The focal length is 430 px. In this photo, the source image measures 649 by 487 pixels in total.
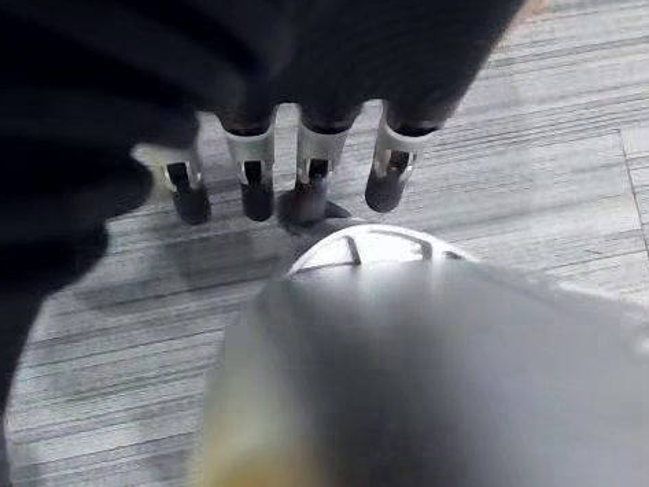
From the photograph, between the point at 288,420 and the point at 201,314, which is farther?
the point at 201,314

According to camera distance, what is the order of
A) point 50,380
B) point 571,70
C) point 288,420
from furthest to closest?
point 571,70 > point 50,380 > point 288,420

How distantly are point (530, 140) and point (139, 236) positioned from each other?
552mm

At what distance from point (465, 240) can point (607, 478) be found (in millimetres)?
518

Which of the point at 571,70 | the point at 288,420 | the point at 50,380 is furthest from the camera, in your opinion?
the point at 571,70

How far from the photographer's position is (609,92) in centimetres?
66.3

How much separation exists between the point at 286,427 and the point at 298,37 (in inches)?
4.31

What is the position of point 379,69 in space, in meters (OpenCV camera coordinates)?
(0.010, -0.033, 0.084)

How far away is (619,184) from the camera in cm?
67.3

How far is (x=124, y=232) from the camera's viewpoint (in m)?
0.56

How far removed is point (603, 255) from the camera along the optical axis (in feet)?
2.19

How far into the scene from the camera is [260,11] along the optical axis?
6.0cm

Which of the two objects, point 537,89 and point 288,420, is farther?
point 537,89

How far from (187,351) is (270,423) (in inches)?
18.41

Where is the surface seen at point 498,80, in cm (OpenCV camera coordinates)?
(23.6, -22.5, 63.0)

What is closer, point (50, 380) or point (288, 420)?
point (288, 420)

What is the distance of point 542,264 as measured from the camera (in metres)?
0.66

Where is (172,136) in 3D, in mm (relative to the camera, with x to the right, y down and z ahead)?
(-25, -18, 68)

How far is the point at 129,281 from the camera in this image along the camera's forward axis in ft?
1.84

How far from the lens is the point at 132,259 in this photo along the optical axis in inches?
22.13

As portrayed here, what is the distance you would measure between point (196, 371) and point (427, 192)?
0.39 metres

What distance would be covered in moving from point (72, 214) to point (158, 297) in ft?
1.78

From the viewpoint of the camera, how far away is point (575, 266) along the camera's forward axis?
25.96 inches
